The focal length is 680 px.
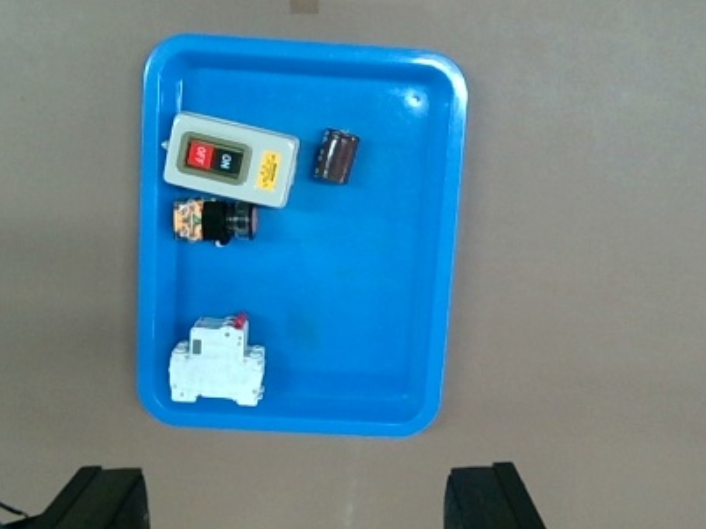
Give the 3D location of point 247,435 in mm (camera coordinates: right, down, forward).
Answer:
(-97, 158, 630)

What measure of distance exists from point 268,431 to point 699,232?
16.94 inches

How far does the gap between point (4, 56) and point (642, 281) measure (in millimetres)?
589

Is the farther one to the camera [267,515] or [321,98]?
[267,515]

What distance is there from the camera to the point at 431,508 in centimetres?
65.2

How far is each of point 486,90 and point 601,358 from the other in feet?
0.88

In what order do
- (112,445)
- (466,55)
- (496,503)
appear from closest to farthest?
(496,503), (466,55), (112,445)

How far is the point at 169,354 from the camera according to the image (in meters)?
0.59

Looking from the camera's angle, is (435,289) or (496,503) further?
(435,289)

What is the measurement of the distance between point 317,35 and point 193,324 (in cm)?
27.3

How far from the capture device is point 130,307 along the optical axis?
602mm

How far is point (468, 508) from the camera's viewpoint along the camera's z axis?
17.8 centimetres

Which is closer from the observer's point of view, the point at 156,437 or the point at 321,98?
the point at 321,98

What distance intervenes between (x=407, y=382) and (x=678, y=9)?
399 mm

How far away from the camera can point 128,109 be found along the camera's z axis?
0.57 metres

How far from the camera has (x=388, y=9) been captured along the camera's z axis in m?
0.56

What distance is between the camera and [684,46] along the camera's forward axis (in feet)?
1.90

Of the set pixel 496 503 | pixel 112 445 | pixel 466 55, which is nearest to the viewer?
pixel 496 503

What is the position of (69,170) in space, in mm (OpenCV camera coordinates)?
(-245, -81, 577)

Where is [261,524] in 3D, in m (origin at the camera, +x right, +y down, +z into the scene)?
(-0.087, 0.247, 0.649)

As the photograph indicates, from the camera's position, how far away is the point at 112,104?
0.57 m

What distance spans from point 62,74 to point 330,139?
234 millimetres

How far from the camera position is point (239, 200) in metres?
0.56
